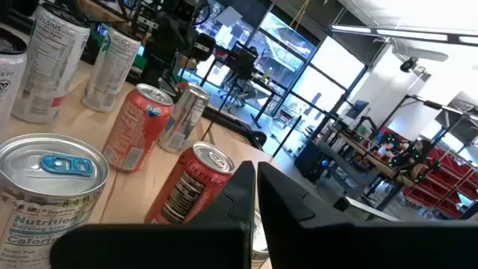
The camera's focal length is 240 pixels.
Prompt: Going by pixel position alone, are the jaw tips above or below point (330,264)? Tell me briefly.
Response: In the 2D image, the jaw tips are above point (330,264).

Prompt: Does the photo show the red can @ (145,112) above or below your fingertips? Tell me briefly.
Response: The red can @ (145,112) appears above the fingertips in the photo.

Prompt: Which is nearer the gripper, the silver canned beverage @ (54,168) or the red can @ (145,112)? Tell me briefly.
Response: The nearer one: the silver canned beverage.

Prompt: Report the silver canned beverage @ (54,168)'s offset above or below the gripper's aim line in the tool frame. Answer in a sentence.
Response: You'd move 2.4 cm down.

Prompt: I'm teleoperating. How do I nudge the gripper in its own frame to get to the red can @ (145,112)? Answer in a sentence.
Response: You'd move 13.3 cm left, 3.2 cm down and 21.3 cm forward.

